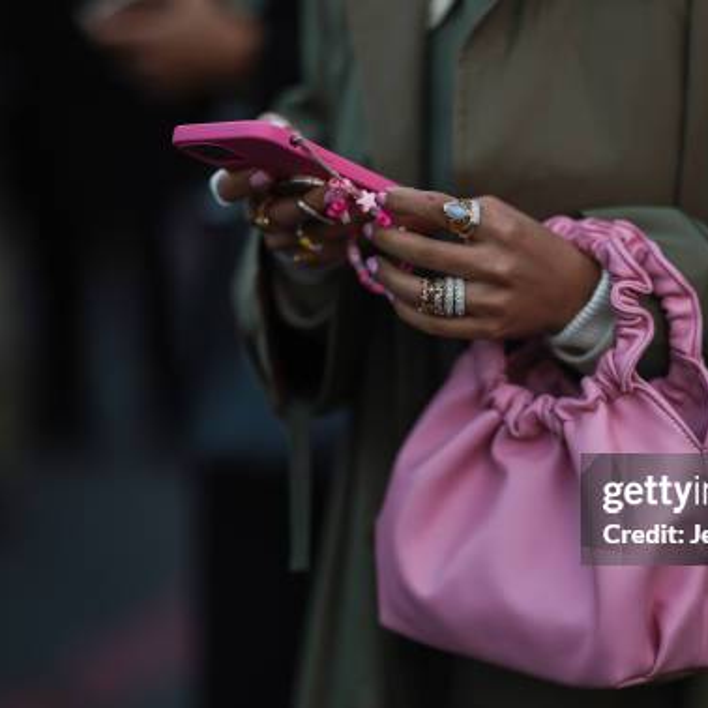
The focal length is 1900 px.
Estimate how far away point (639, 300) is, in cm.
110.4
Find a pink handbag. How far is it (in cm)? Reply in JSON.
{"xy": [527, 502], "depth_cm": 111.5}
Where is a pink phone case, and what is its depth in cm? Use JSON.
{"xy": [268, 152], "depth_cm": 107.7}
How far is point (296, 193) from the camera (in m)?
1.146
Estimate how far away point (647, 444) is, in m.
1.088
